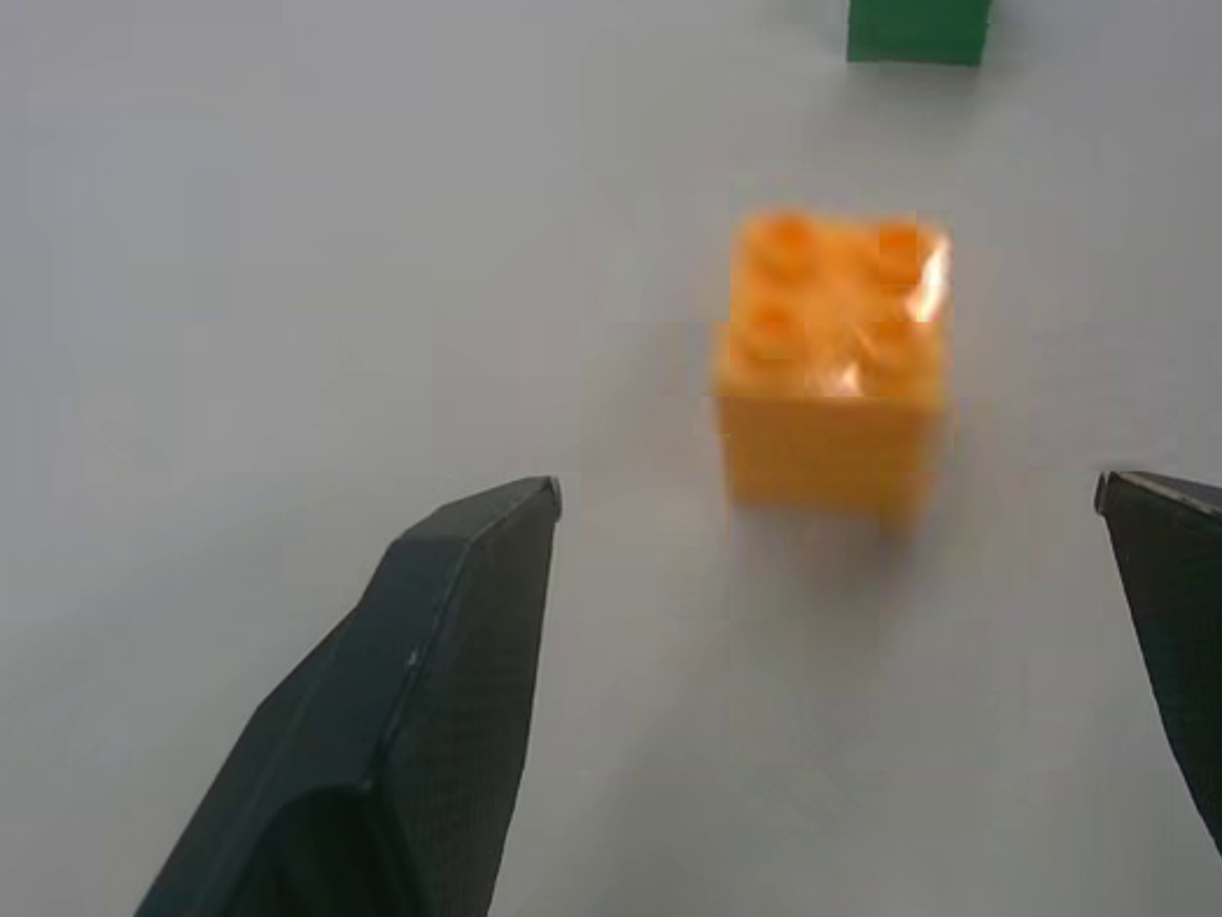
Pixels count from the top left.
Input: Would the orange-yellow cube at column 831, row 346 make it through a 2 cm-wide passage?
Options: No | Yes
Output: No
Input: How long does the orange-yellow cube at column 831, row 346 measure from end to end?
Options: 4.4 cm | 7.7 cm
Output: 4.4 cm
Input: What depth would a depth sensor at the camera report for the orange-yellow cube at column 831, row 346?
Options: 32.9 cm | 12.8 cm | 8.0 cm | 20.5 cm
Output: 12.8 cm
